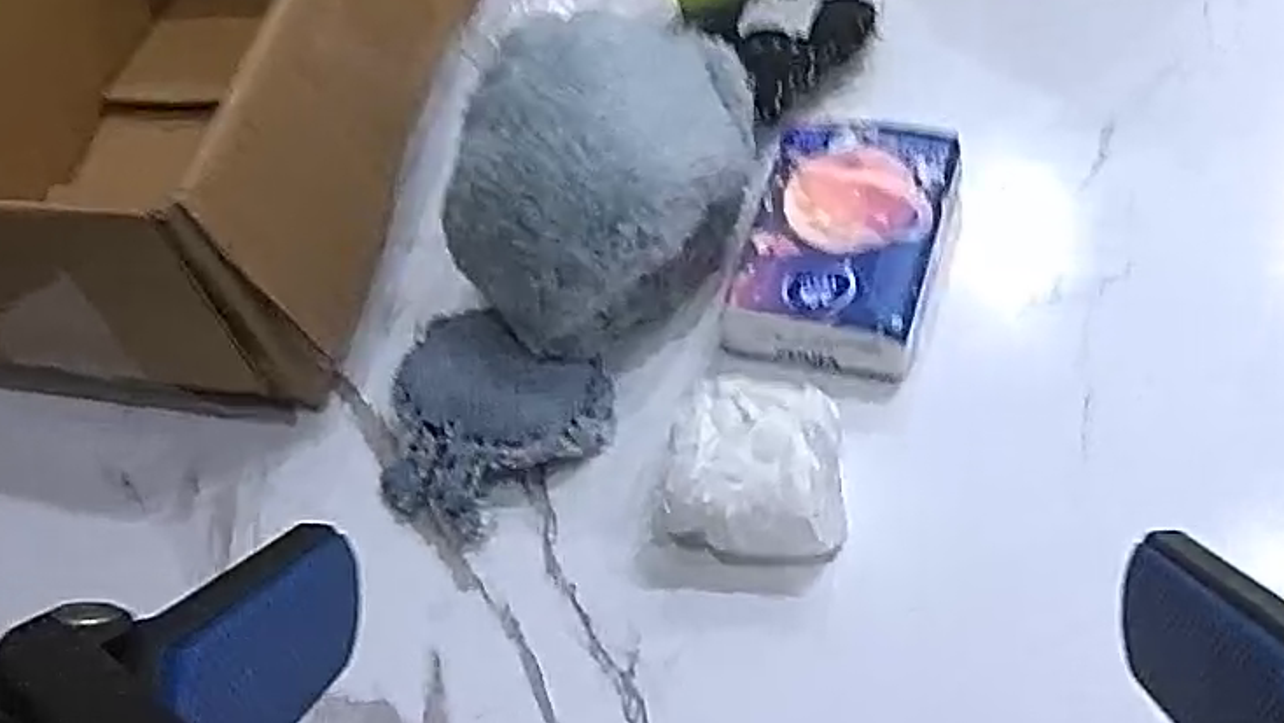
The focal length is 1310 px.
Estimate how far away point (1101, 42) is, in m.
0.420
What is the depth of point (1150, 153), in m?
0.388
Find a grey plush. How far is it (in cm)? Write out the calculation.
Pixel: (487, 410)
Endpoints: (444, 524), (530, 352)
Size in the image = √((530 - 444)² + (524 - 352)²) = 192 px
Physical size ≈ 5.3 cm
Depth = focal length · physical size / size in the image = 1310 · 5.3 / 192 = 36.2 cm
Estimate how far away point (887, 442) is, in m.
0.343
